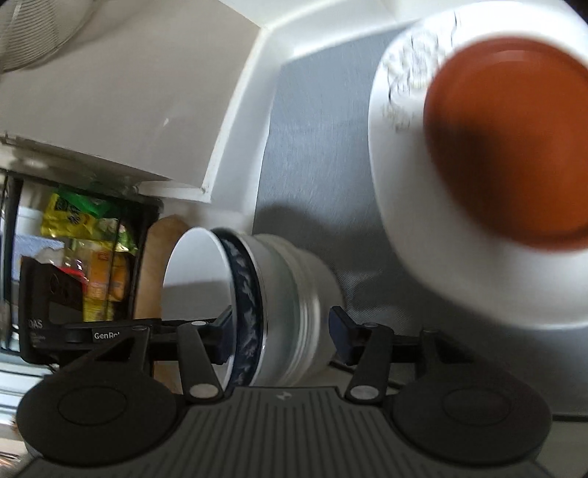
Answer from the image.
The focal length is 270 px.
Compute the depth of the white flowered plate at pixel (404, 206) in camera coordinates. [centimeters] Digits only. 17.5
Say which is more distant from the camera: pixel (323, 272) or pixel (285, 260). pixel (323, 272)
Tell me which of the red-brown plate at pixel (511, 143) and pixel (154, 151) sits nearer to the lens. red-brown plate at pixel (511, 143)
